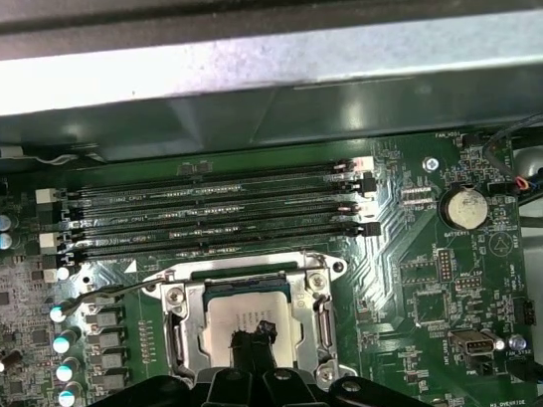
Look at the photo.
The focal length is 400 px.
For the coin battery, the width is 2cm.
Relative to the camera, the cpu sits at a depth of 19cm.
